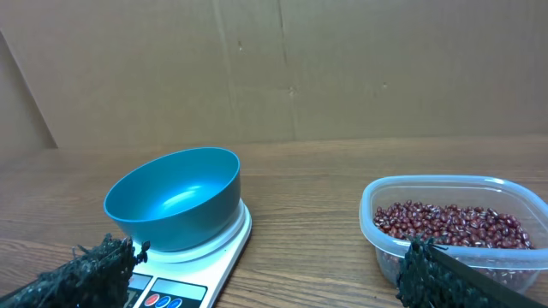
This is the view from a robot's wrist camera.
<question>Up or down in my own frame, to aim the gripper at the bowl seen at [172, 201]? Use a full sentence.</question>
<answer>In the gripper frame, pointing straight at the bowl seen at [172, 201] requires the gripper to move down.</answer>
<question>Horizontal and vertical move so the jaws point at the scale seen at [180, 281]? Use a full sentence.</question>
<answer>Centering the claw on the scale seen at [180, 281] means moving it 10.1 centimeters to the left and 18.3 centimeters down.</answer>
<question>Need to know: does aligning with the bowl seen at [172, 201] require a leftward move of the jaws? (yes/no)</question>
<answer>Yes</answer>
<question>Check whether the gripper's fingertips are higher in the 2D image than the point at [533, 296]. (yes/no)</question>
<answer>Yes.</answer>
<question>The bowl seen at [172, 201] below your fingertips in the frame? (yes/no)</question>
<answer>No.</answer>
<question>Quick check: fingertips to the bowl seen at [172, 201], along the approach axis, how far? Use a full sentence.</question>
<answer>Ignoring sideways offset, the bowl seen at [172, 201] is ahead of the fingertips along the gripper's pointing direction by 27.1 centimeters.</answer>
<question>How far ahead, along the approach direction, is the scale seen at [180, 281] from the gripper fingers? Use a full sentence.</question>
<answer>Ignoring sideways offset, the scale seen at [180, 281] is ahead of the fingertips along the gripper's pointing direction by 14.5 centimeters.</answer>
